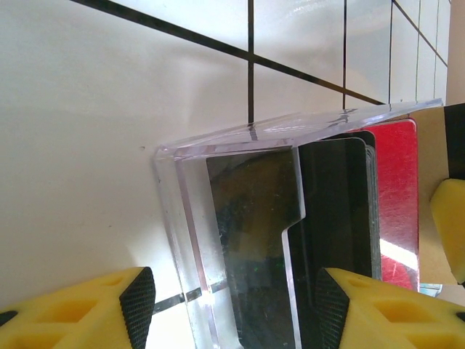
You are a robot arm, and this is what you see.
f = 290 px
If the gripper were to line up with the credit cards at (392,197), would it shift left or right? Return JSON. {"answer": "right"}
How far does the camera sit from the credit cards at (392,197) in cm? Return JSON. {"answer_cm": 12.7}
